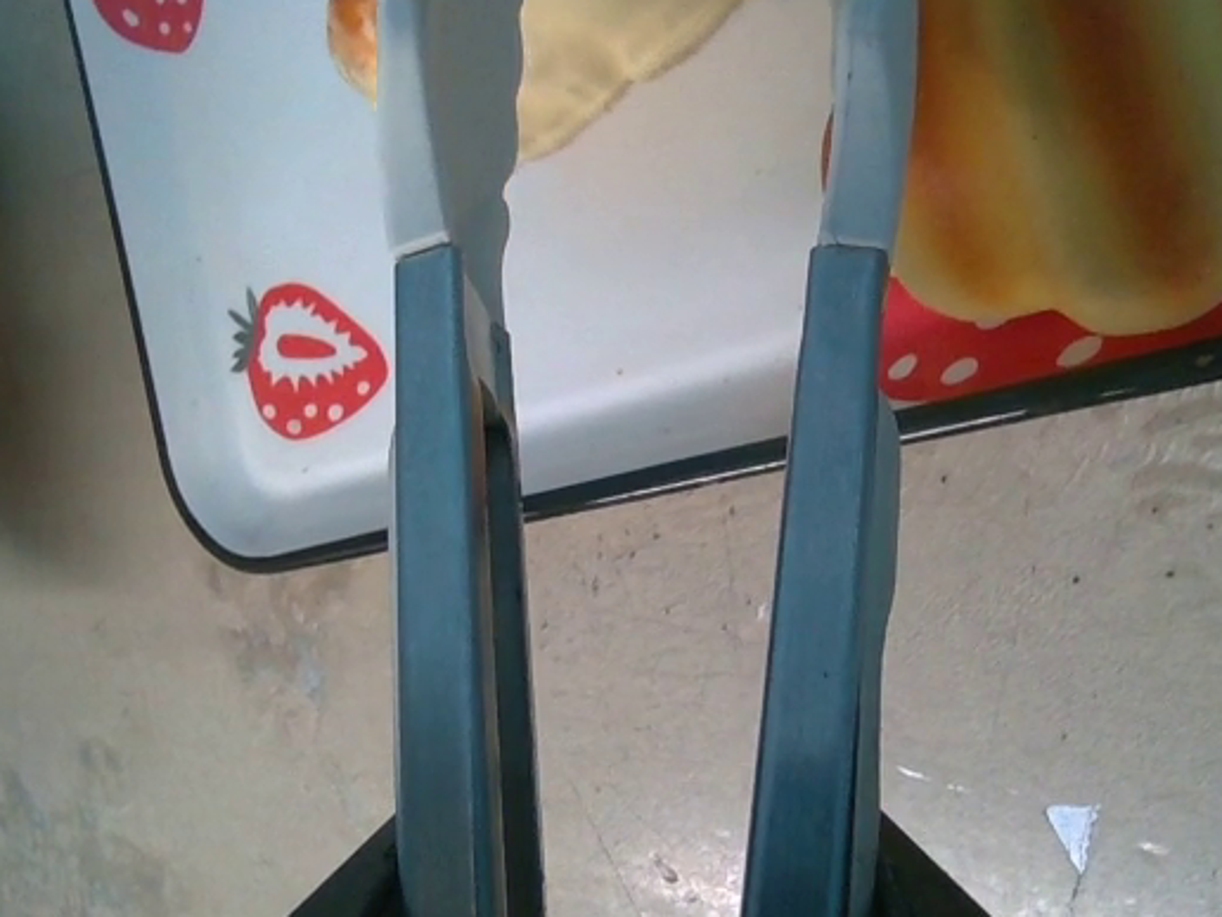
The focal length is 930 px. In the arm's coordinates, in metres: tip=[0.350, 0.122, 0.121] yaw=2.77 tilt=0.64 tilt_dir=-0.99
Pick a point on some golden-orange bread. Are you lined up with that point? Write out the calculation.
Golden-orange bread: at (1130, 133)
Where the gripper would land, going straight down: (637, 848)
Error right in the image ≈ 0.037 m
Error up in the image ≈ 0.082 m
Image right, in the arm's axes = (cos(yaw), sin(yaw)) = (cos(2.77), sin(2.77)) = (-0.932, 0.363)
Image up, in the arm's axes = (-sin(yaw), cos(yaw)) = (-0.363, -0.932)
Move = error right * image right + error up * image up = 0.037 * (-0.932, 0.363) + 0.082 * (-0.363, -0.932) = (-0.064, -0.063) m
New position = tip + move = (0.350, 0.122) + (-0.064, -0.063) = (0.286, 0.059) m
Length of the move = sqrt((-0.064)^2 + (-0.063)^2) = 0.090 m
Lined up (within 0.02 m)? 0.090 >= 0.02, so no
